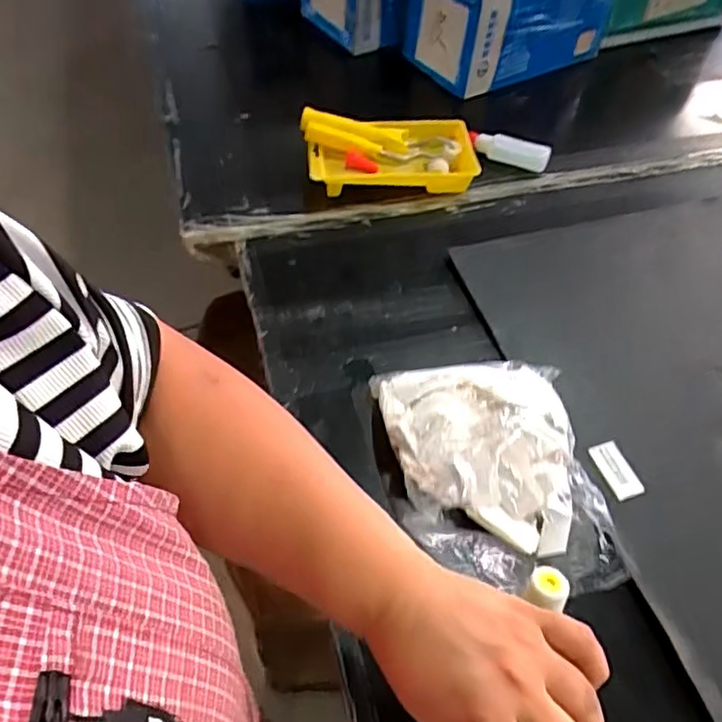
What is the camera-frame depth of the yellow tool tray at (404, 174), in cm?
71.9
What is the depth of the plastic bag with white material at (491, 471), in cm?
48.9
